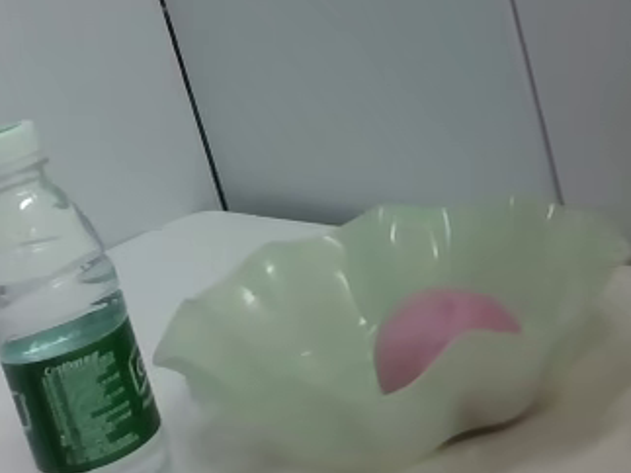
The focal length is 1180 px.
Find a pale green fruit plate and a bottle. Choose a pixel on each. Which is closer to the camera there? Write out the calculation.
Pale green fruit plate: pixel (270, 346), depth ≈ 59.9 cm
Bottle: pixel (53, 301), depth ≈ 50.0 cm
Depths: 50.0 < 59.9
Closer to the camera: bottle
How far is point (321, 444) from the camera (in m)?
0.491
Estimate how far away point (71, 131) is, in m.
0.950
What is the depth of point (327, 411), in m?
0.467
